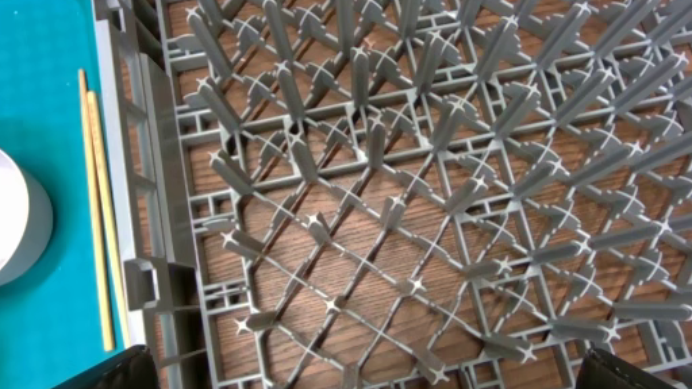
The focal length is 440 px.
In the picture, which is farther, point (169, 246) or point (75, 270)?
point (75, 270)

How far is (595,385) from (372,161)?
266 millimetres

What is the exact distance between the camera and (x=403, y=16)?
0.356m

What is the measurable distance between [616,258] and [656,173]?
7.9 cm

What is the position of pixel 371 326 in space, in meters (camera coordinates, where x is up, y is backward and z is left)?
(-0.100, -0.330, -0.019)

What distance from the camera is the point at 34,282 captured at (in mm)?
356

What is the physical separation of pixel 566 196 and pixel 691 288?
113 millimetres

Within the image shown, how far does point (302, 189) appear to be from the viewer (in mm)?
356

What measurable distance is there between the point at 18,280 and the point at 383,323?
29.3 cm

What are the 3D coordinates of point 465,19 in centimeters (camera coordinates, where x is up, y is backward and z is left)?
(15.1, -37.7, -10.3)

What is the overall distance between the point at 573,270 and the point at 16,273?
1.404 feet

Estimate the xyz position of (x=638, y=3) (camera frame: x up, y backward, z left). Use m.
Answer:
(0.141, -0.316, -0.216)

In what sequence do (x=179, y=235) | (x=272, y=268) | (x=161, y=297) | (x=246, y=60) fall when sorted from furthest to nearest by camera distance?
1. (x=246, y=60)
2. (x=272, y=268)
3. (x=179, y=235)
4. (x=161, y=297)

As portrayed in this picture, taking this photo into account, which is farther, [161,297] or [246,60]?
[246,60]

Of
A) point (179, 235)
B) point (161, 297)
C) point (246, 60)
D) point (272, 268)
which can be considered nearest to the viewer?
point (161, 297)

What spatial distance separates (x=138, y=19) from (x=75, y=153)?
0.125 metres

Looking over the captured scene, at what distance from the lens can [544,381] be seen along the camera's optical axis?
1.049 ft

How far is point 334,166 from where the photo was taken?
35.8 cm

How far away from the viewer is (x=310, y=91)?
0.381 m

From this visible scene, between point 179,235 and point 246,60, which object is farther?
point 246,60

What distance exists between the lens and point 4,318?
350 millimetres

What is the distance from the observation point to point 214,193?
354mm

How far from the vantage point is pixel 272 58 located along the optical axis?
392 mm
